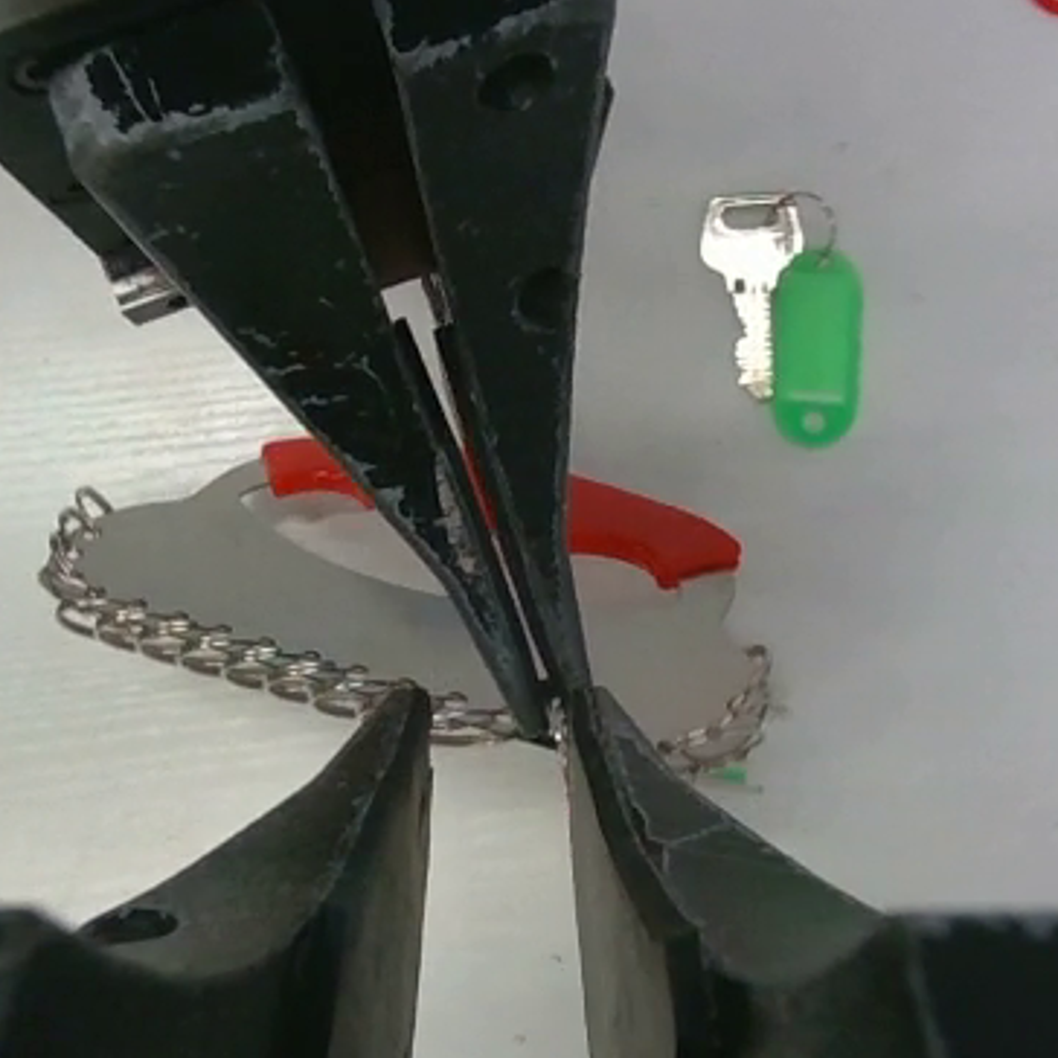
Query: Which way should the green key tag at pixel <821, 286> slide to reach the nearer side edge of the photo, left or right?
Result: Right.
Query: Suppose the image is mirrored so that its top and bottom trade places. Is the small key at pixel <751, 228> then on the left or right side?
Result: Right.
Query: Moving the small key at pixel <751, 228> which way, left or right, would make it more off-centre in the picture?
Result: Right.
